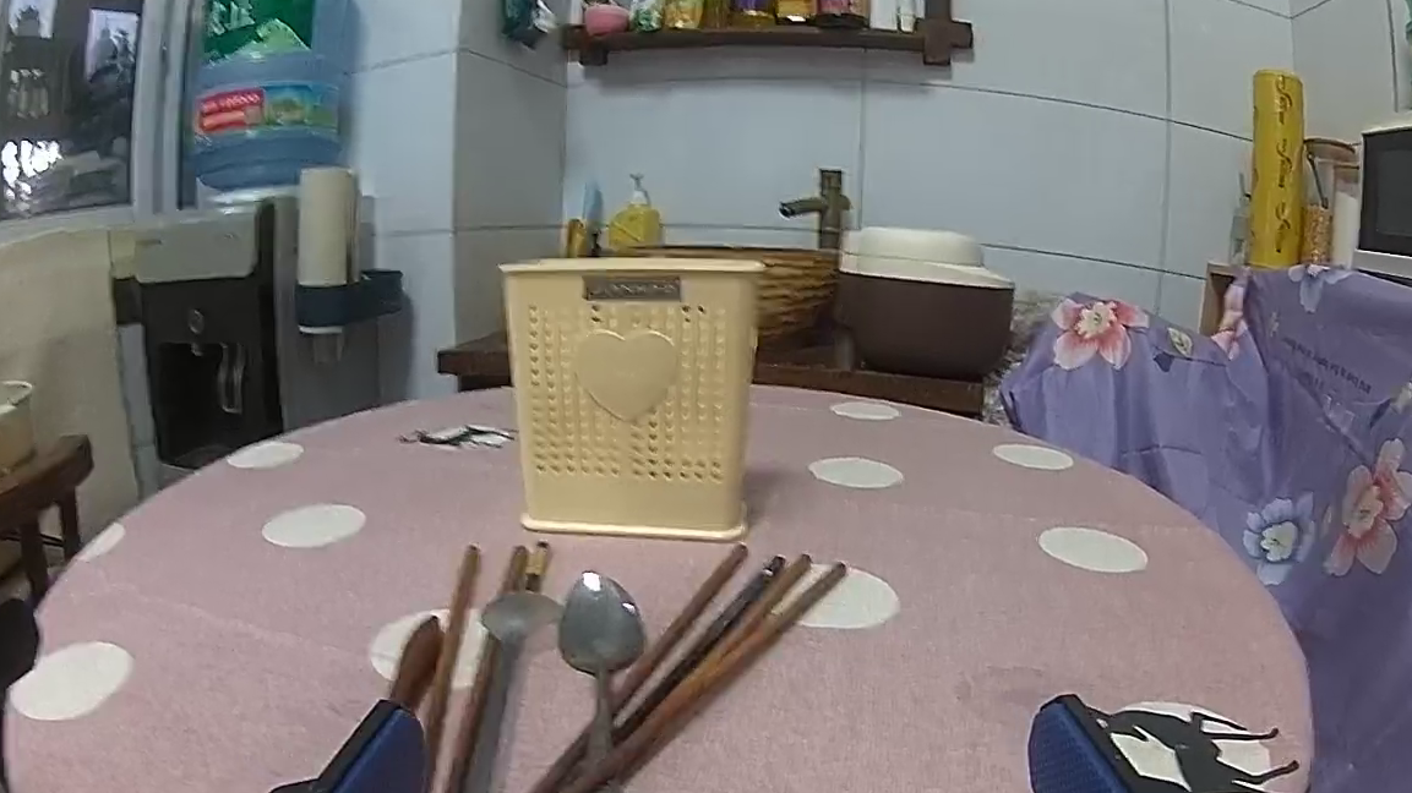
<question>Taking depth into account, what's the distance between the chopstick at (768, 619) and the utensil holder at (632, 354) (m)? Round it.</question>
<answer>0.16 m</answer>
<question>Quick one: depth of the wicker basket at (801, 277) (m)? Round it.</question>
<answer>1.02 m</answer>
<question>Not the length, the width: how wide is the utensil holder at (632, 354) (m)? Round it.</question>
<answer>0.13 m</answer>
